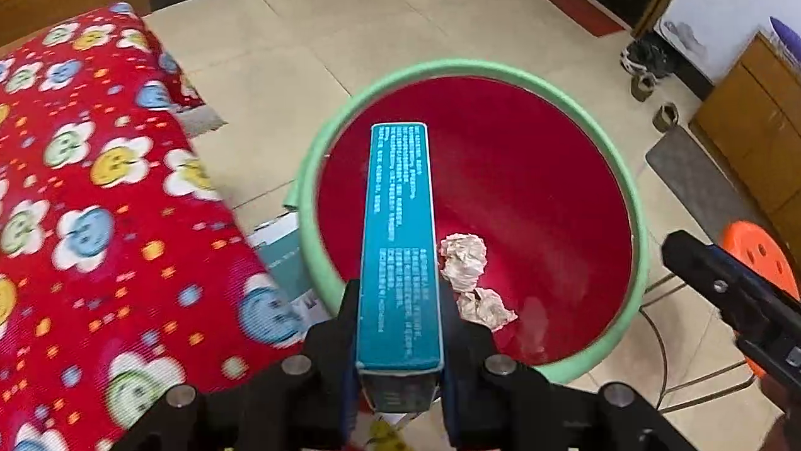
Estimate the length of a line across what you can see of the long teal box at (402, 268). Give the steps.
Real span ≈ 2.0 cm
Endpoints: (360, 268), (438, 269)
Apparent span = √((438 − 360)² + (269 − 268)²) = 78 px
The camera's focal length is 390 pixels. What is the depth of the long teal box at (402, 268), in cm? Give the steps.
Depth = focal length × real span ÷ apparent span = 390 × 2.0 ÷ 78 = 10.0 cm
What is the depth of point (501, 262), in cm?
44.3
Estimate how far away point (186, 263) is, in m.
0.150
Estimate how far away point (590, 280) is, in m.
0.282
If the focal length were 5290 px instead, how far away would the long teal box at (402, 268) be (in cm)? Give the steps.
Depth = focal length × real span ÷ apparent span = 5290 × 2.0 ÷ 78 = 135.6 cm
